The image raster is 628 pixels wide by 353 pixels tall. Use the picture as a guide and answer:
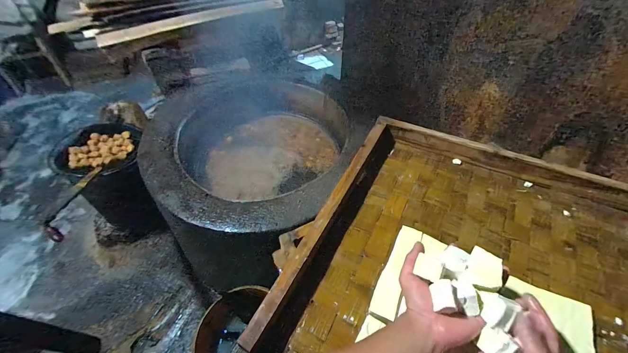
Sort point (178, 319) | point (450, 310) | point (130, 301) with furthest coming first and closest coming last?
point (130, 301)
point (178, 319)
point (450, 310)

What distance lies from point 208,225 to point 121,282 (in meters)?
1.115

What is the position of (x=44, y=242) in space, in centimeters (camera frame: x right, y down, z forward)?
(-204.3, 50.1, 206.8)

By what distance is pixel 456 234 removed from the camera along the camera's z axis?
527 mm

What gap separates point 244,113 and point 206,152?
1.095 ft

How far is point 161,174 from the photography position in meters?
1.155

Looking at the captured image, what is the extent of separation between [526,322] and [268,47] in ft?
5.472

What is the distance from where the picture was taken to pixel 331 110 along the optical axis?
153.2 centimetres

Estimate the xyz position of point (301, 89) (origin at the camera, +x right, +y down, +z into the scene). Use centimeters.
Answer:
(-7.0, -50.4, 157.2)

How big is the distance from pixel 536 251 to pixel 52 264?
267.4 centimetres

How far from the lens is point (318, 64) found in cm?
259.6

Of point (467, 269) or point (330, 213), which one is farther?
point (330, 213)

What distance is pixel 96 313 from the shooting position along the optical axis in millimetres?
1582

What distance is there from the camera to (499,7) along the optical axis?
871 millimetres

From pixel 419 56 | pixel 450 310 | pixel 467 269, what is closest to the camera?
pixel 450 310

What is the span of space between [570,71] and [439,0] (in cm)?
56.4

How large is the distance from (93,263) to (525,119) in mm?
2383

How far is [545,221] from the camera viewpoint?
537mm

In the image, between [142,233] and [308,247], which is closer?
[308,247]

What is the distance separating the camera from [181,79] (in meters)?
1.503

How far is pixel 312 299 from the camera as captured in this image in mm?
475

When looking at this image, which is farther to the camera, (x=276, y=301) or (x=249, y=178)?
(x=249, y=178)

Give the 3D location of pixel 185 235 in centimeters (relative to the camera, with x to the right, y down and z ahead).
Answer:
(-70.0, 32.3, 148.3)
